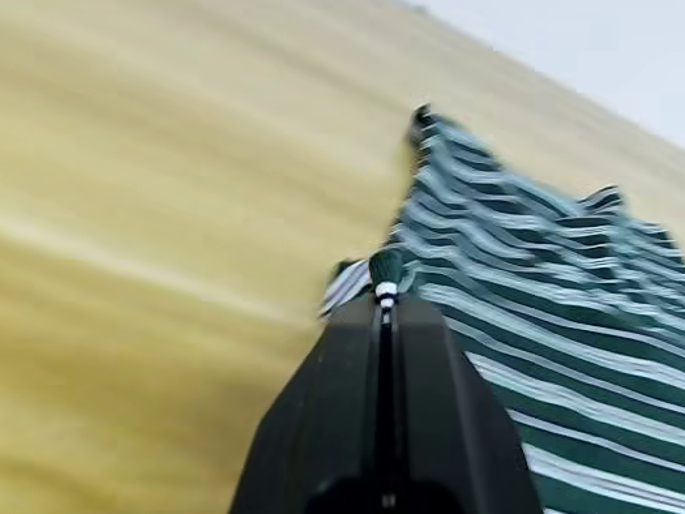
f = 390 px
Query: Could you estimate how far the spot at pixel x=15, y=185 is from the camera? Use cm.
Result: It's about 15.7 cm away.
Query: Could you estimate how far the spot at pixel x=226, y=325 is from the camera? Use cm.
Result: It's about 15.0 cm away.
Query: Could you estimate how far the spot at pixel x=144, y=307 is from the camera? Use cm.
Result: It's about 14.4 cm away.
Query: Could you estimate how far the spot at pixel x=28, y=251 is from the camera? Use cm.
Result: It's about 14.2 cm away.
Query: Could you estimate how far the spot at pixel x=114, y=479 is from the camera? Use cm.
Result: It's about 10.8 cm away.
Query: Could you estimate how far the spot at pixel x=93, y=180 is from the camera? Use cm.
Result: It's about 17.2 cm away.
